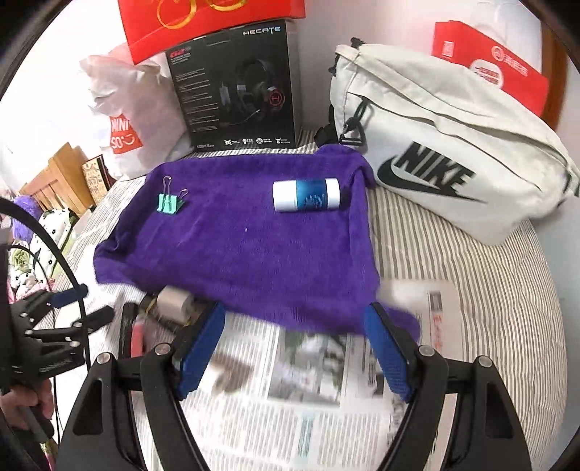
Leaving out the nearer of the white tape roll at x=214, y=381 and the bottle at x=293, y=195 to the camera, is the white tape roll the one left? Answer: No
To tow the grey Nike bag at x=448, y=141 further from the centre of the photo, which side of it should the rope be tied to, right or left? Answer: Right
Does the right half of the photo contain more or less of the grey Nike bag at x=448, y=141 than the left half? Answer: More
